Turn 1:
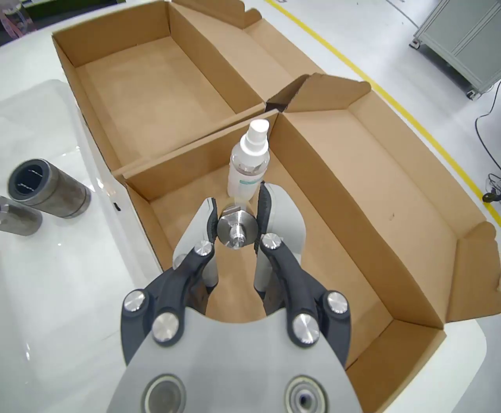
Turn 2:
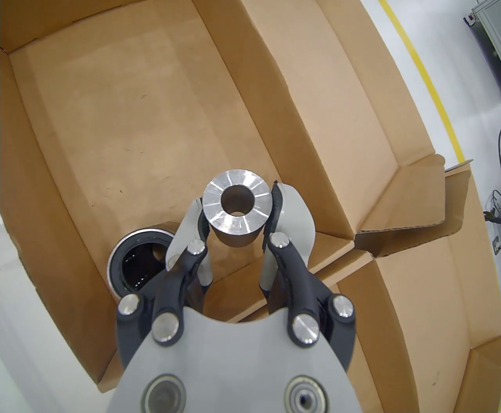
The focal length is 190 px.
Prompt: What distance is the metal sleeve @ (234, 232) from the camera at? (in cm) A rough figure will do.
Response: 10

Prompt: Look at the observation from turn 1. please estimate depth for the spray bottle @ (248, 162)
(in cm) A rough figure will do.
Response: 17

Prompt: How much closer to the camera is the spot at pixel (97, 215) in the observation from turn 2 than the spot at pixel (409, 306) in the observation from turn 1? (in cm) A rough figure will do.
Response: 3

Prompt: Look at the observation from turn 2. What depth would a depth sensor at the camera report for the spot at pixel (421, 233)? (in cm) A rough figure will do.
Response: 13

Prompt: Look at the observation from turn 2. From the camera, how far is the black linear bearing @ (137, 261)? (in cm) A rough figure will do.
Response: 12

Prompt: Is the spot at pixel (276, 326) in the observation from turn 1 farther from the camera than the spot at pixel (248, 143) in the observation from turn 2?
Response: No

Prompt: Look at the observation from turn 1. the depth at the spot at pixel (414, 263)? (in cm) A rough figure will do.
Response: 20

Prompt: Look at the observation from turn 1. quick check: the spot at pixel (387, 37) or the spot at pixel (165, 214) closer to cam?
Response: spot at pixel (165, 214)

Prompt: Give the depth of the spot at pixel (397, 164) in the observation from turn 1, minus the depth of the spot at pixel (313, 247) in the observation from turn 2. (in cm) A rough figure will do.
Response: 17

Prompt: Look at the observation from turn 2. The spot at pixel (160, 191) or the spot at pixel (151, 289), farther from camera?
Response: spot at pixel (160, 191)

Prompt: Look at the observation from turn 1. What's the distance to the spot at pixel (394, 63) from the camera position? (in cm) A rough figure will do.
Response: 160

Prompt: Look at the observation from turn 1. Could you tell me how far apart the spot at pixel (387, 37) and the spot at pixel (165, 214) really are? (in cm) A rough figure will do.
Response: 283

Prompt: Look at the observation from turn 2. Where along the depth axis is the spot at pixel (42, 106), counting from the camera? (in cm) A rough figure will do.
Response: 17

